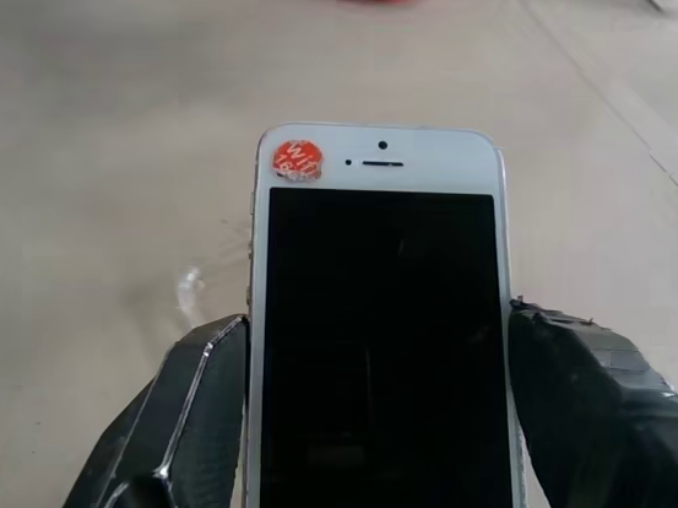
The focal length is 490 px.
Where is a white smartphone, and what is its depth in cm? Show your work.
Location: (402, 455)
Endpoints: (251, 352), (505, 352)
Span in pixels = 505 − 251 = 254 px
True span ≈ 5.2 cm
Distance from the camera = focal length × true span ÷ span in pixels = 490 × 5.2 ÷ 254 = 10.0 cm
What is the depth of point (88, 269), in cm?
17.2
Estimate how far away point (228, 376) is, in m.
0.086
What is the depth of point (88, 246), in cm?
17.6
